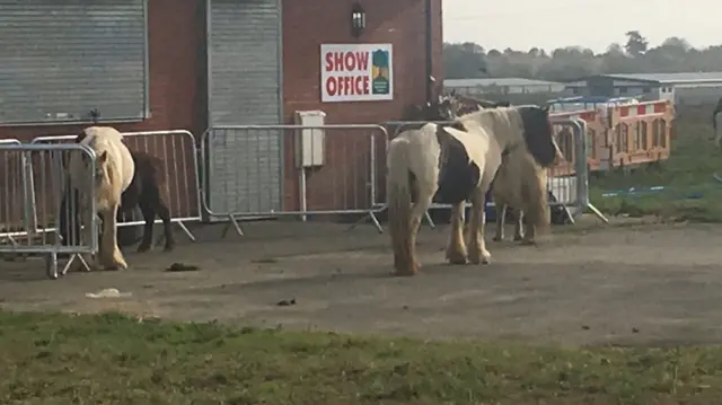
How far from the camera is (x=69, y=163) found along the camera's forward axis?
547 inches

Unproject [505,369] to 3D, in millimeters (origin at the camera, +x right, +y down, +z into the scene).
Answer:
(847, 975, 8305)

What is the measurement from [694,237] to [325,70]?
18.1 feet

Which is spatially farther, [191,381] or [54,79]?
[54,79]

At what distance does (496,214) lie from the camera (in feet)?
54.9

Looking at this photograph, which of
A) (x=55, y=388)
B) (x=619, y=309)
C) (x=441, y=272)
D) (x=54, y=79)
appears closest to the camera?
(x=55, y=388)

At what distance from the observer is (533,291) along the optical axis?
12047 mm

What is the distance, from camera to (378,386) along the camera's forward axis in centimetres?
797

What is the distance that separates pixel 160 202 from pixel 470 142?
3589 mm

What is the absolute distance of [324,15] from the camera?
752 inches

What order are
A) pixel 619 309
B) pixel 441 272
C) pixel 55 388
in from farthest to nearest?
pixel 441 272, pixel 619 309, pixel 55 388

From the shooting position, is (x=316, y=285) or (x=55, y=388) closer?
(x=55, y=388)

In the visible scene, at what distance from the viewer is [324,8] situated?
19.1m

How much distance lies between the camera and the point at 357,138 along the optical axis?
19203 millimetres

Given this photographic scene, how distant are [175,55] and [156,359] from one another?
30.9 feet

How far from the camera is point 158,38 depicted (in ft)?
57.7

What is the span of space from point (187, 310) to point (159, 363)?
7.97 ft

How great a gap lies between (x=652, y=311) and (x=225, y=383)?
13.2 ft

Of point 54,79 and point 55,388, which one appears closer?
point 55,388

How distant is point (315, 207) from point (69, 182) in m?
5.68

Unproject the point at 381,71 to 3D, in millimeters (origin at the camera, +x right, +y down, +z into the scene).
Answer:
(291, -1822, 19797)

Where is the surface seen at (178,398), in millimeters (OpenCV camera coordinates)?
(-1002, 1080, 7820)

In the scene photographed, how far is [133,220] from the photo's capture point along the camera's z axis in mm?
16234
